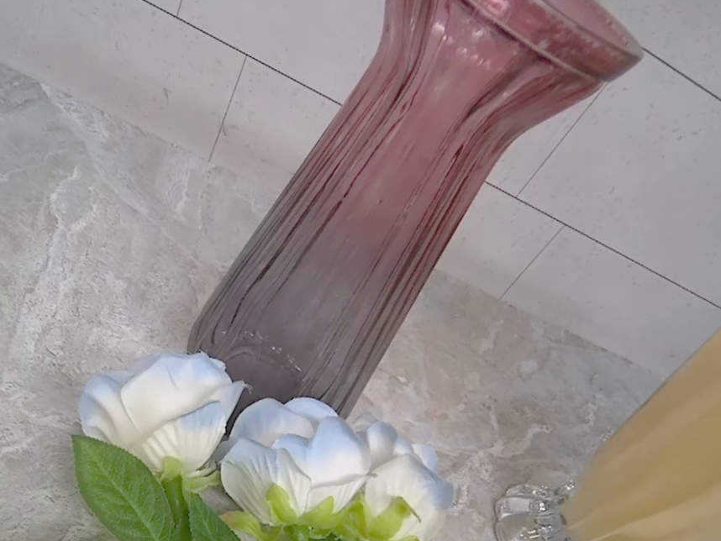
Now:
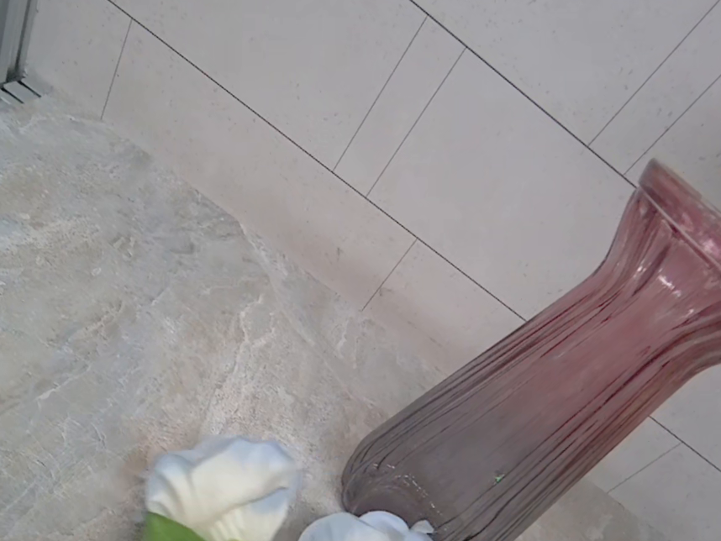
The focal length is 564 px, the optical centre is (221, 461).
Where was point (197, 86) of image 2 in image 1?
out of view
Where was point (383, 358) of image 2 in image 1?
[235, 210]
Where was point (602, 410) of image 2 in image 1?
[419, 218]
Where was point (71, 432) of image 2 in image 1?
out of view
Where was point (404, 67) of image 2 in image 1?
out of view
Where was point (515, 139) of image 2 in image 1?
out of view
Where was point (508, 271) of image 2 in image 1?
[356, 74]
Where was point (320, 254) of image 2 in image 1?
[148, 103]
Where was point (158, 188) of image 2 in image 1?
out of view
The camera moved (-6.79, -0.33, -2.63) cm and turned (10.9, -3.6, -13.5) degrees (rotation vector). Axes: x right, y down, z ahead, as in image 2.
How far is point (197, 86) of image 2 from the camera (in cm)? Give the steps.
In image 1: out of view, so can't triangulate
Depth by eye ~ 48.8 cm
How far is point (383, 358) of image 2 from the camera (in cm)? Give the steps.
In image 1: (235, 210)
Lens distortion: small, but non-square pixels can throw off triangulation
Depth by eye ~ 48.2 cm
